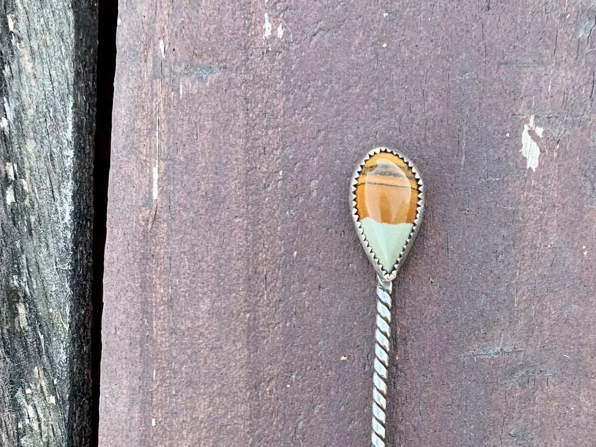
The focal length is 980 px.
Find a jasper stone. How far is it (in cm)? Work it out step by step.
Position in the image: (386, 205)
Edge pixels: (385, 151), (388, 271)
Size in pixels = sqrt((388 - 385)^2 + (271 - 151)^2) = 120 px
True size ≈ 2.8 cm
Distance = focal length * true size / size in pixels = 980 * 2.8 / 120 = 22.9 cm
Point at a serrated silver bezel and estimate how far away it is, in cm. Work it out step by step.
Position in the image: (413, 226)
Edge pixels: (385, 145), (389, 281)
Size in pixels = sqrt((389 - 385)^2 + (281 - 145)^2) = 136 px
True size ≈ 3.3 cm
Distance = focal length * true size / size in pixels = 980 * 3.3 / 136 = 23.8 cm
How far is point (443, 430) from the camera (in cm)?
24.2
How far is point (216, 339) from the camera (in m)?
0.240
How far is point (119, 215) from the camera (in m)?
0.239
